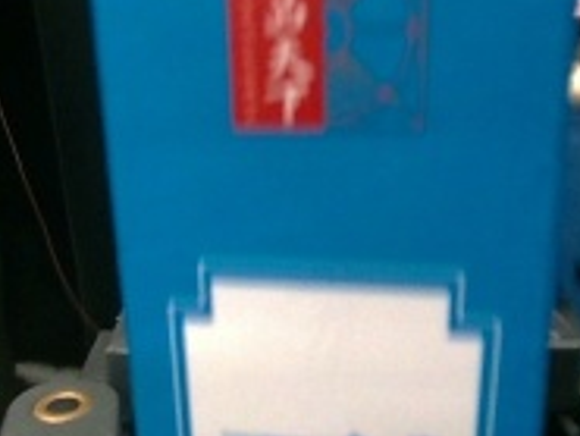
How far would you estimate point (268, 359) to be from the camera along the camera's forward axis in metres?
0.066

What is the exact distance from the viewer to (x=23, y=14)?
1395 mm

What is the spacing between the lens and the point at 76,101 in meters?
1.511

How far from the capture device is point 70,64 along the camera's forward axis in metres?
1.489
